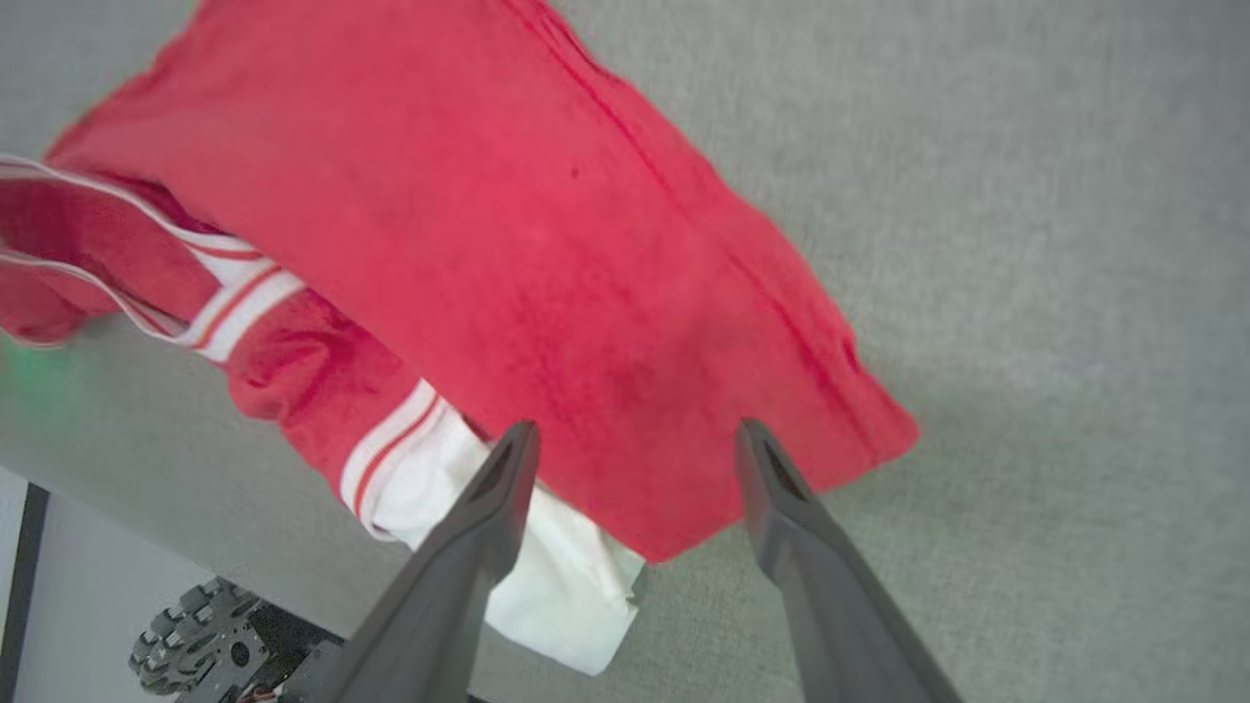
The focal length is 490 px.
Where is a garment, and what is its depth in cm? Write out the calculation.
Position in the image: (405, 140)
Edges: (427, 379), (623, 82)
Span in the image = sqrt((623 - 427)^2 + (379 - 82)^2) = 356 px
Actual span: about 12.1 cm
Distance from the camera = focal length * actual span / span in the image = 490 * 12.1 / 356 = 16.7 cm
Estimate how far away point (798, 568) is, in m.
0.072
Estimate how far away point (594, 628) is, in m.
0.159
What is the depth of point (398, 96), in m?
0.179
